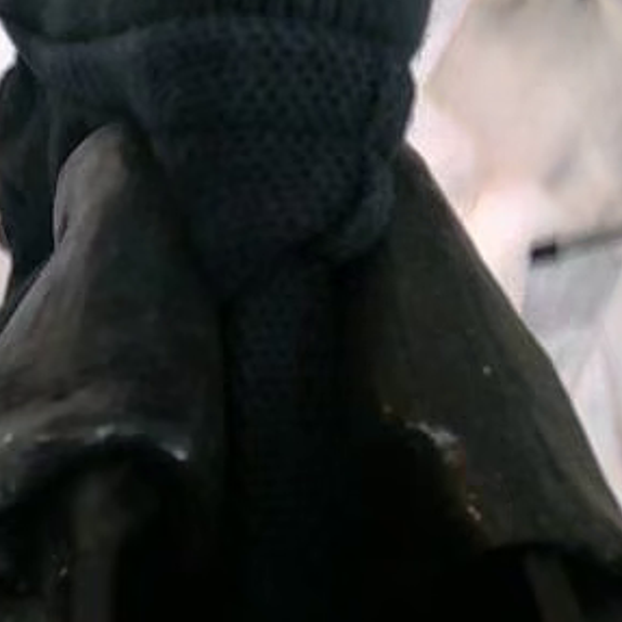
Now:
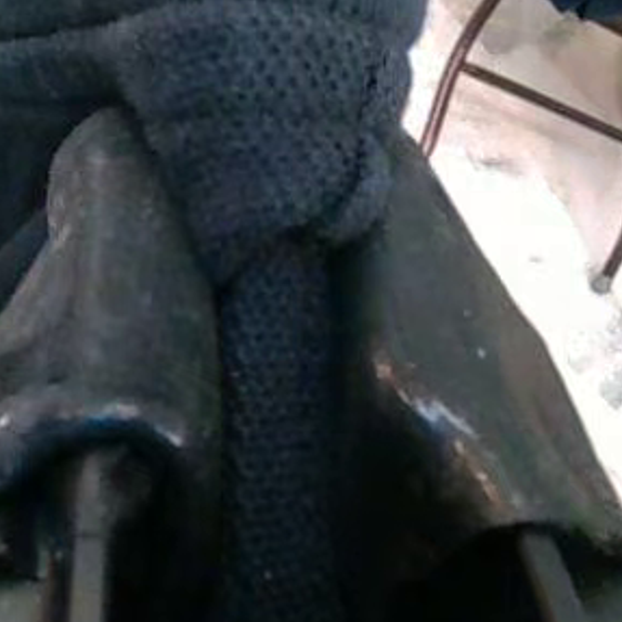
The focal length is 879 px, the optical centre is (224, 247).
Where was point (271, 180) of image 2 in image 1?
moved
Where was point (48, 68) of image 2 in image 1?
on the gripper
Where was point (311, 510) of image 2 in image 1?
on the gripper
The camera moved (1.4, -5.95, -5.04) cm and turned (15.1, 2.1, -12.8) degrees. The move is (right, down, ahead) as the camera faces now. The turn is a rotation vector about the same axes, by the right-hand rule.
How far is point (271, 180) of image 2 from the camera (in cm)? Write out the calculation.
Same point in image 1: it moved, so can't triangulate
Estimated depth ≈ 6.2 cm
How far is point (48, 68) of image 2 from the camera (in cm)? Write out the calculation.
Same point in image 1: it moves with the camera, so can't triangulate
Estimated depth ≈ 9.6 cm
